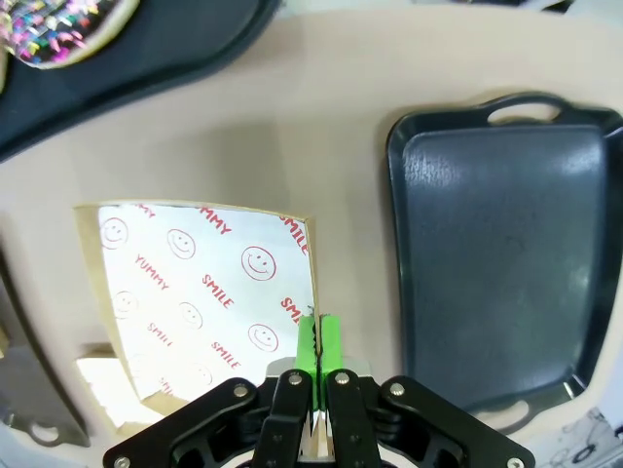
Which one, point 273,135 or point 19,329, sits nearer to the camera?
point 273,135

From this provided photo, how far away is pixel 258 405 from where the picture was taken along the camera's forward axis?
9.4 centimetres

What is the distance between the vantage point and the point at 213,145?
0.29m

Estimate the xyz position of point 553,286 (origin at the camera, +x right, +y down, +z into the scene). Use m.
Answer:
(0.271, 0.050, 0.339)

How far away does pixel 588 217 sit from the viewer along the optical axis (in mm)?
313

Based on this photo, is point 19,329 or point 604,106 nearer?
point 604,106

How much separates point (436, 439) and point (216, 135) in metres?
0.28

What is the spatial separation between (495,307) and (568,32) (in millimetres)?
307

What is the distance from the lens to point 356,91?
0.28 metres

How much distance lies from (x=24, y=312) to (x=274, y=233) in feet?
1.49

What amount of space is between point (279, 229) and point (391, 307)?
0.23m

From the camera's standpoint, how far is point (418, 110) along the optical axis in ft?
0.93

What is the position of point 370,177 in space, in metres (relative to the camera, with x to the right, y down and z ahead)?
(0.048, -0.056, 0.305)

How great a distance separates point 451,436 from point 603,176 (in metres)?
0.38

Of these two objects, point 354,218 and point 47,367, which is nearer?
point 354,218

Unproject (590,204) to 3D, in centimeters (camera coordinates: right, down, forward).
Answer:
(30.4, -4.2, 30.8)

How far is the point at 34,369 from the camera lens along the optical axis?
0.39 m

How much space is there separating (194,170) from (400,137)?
183mm

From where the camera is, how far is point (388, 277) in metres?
0.34

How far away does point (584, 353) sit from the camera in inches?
14.54

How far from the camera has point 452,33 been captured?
257 millimetres

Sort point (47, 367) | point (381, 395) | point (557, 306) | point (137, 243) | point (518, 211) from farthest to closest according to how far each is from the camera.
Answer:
1. point (47, 367)
2. point (557, 306)
3. point (518, 211)
4. point (137, 243)
5. point (381, 395)

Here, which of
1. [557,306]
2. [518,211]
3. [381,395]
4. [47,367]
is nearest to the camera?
[381,395]
